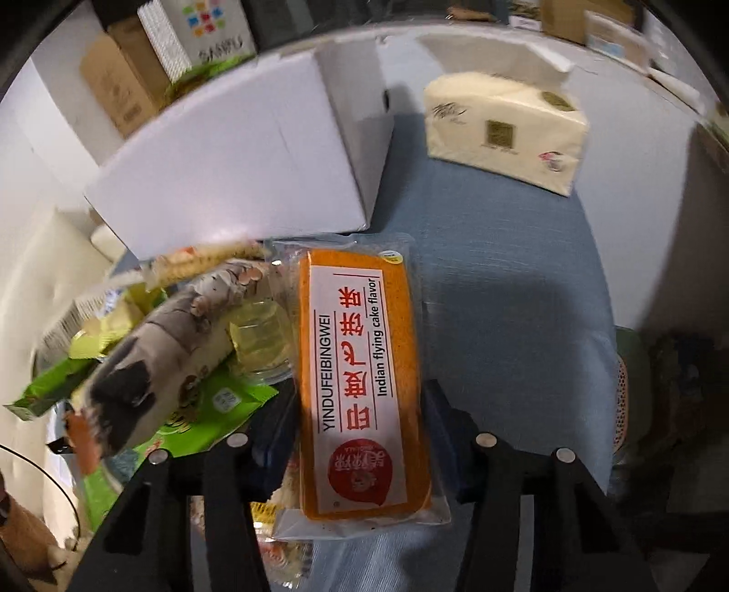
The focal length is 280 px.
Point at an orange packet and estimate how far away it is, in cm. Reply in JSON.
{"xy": [365, 465], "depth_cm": 9.8}
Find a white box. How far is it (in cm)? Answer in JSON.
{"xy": [279, 146], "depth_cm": 13.6}
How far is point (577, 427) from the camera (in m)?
0.10
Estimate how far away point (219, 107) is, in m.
0.11
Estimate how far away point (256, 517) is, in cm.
10.2
